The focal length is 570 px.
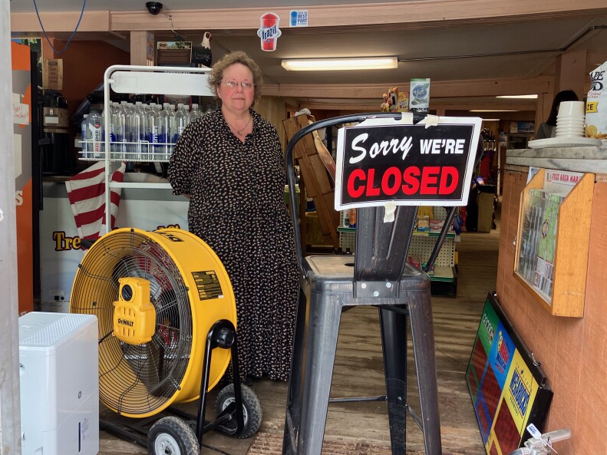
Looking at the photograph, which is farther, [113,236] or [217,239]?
[217,239]

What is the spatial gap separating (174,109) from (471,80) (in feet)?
22.7

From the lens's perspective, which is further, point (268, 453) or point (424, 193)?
point (268, 453)

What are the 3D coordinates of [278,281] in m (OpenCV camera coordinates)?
(-0.13, 0.28, 2.96)

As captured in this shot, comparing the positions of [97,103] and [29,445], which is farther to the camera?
[97,103]

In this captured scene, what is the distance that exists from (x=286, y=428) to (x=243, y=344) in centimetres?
106

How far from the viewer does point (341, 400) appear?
2058 mm

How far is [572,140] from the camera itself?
6.35 ft

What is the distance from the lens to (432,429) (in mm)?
1551

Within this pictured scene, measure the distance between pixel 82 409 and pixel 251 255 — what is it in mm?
1084

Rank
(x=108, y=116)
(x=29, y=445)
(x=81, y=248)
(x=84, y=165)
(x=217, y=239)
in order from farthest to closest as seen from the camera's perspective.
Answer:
(x=84, y=165), (x=81, y=248), (x=108, y=116), (x=217, y=239), (x=29, y=445)

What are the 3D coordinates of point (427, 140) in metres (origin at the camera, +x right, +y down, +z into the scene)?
(0.31, -0.22, 1.40)

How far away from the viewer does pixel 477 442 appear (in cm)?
247

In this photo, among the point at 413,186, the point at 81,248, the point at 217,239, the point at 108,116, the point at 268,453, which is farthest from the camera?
the point at 81,248

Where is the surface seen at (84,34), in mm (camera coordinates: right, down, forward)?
(-2130, -1870, 5503)

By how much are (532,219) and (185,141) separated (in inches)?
71.2

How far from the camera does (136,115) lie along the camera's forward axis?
351 cm

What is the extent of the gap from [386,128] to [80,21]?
15.3ft

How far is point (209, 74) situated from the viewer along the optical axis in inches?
121

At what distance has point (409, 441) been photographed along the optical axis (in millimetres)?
2480

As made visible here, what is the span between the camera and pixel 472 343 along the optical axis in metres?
3.90

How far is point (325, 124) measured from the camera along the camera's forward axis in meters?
1.48

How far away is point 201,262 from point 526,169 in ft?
4.60
